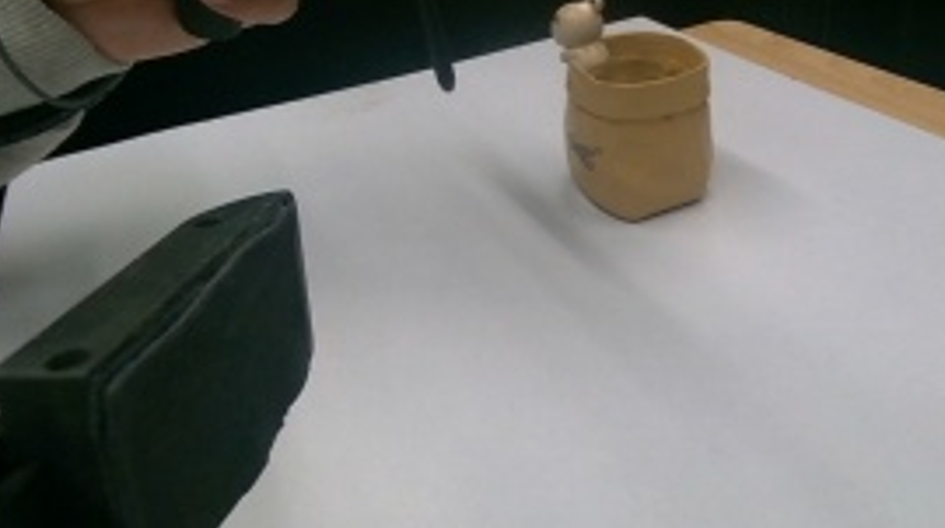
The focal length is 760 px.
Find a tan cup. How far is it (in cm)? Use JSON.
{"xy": [638, 124], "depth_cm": 36.6}
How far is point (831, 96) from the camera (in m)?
0.519
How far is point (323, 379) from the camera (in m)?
0.303
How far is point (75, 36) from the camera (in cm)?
29.9
